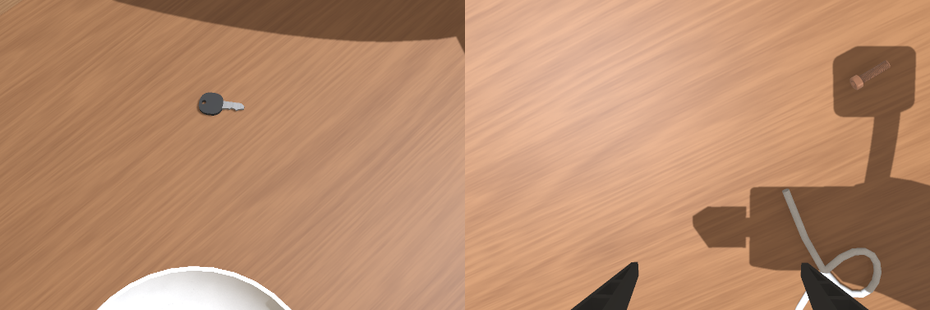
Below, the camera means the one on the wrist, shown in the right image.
vertical aim offset for the bolt @ (x=868, y=75), gripper frame: 10.4 cm up.
left or right from the fingertips to the bolt @ (x=868, y=75): Right.
forward reach from the jaw tips to the bolt @ (x=868, y=75): 6.5 cm.
